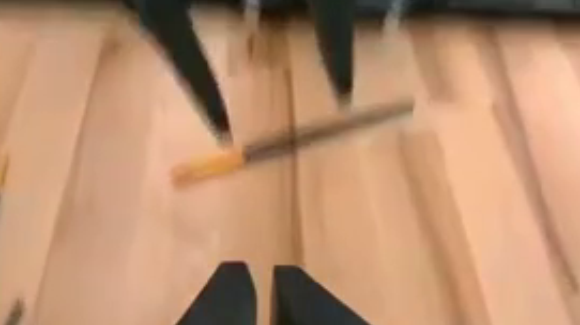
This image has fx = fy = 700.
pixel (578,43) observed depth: 56 cm
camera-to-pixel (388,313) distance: 36 cm
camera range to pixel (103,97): 46 cm
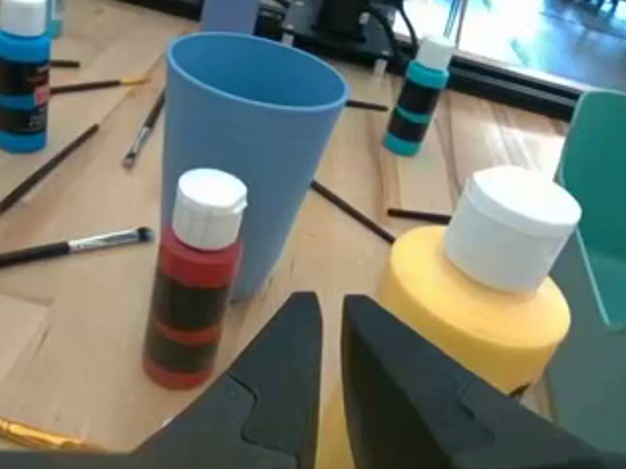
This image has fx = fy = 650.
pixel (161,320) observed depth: 27 cm
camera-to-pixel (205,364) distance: 28 cm
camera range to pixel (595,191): 46 cm
